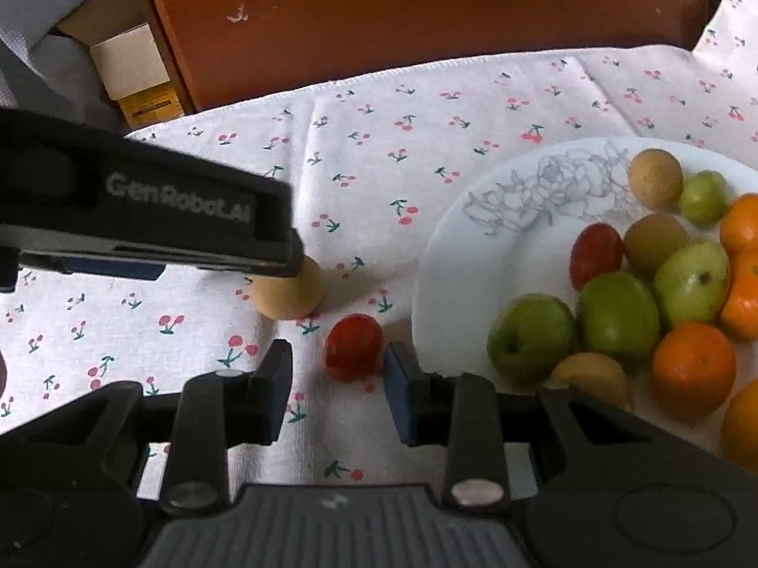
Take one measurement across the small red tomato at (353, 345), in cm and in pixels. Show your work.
Actual size ≈ 2.5 cm
Edges: (352, 382), (355, 313)
Apparent size = √((355 − 352)² + (382 − 313)²) = 69 px
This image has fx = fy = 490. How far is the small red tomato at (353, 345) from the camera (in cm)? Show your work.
Distance = focal length × actual size / apparent size = 490 × 2.5 / 69 = 17.8 cm
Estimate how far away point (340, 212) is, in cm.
23.8
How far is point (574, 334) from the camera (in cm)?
13.2
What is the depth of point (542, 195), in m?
0.201
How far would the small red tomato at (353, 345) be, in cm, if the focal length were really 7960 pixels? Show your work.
Distance = focal length × actual size / apparent size = 7960 × 2.5 / 69 = 288.4 cm
